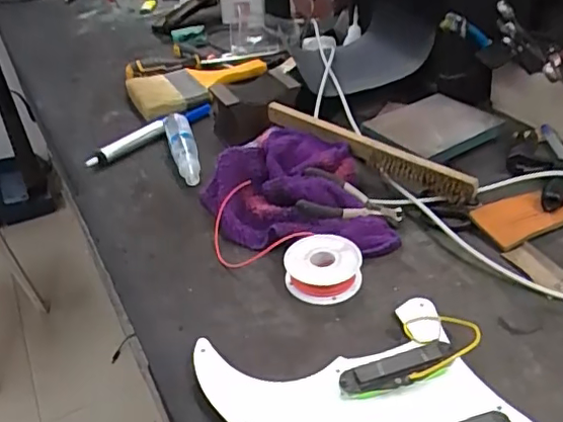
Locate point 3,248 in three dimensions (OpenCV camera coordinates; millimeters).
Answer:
(-722, 97, 1486)

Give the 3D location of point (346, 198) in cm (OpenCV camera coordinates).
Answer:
(6.0, -1.1, 53.5)

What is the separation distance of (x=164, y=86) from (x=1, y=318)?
1107 mm

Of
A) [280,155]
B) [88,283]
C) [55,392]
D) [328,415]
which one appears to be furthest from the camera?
[88,283]

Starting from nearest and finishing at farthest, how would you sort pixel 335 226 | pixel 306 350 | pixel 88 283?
pixel 306 350 < pixel 335 226 < pixel 88 283

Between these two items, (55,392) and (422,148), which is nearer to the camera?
(422,148)

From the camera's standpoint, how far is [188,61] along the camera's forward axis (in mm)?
855

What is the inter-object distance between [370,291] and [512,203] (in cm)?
17.3

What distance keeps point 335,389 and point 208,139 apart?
44.9cm

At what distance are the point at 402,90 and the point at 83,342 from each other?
1.144 metres

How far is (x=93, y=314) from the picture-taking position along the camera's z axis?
1.576 meters

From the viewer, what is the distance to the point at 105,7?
3.564 feet

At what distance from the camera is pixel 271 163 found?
592 mm

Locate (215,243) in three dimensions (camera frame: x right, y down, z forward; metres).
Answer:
(-0.060, 0.030, 0.526)

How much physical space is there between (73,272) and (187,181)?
1.166 metres

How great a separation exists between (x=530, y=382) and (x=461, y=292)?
0.278 feet

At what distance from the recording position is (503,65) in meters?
0.672

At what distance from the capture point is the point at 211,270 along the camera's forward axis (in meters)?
0.497

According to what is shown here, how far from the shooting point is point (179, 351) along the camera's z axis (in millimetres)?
432

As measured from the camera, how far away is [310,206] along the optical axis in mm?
511

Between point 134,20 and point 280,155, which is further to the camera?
point 134,20

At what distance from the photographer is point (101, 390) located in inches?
55.11

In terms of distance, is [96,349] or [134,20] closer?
[134,20]
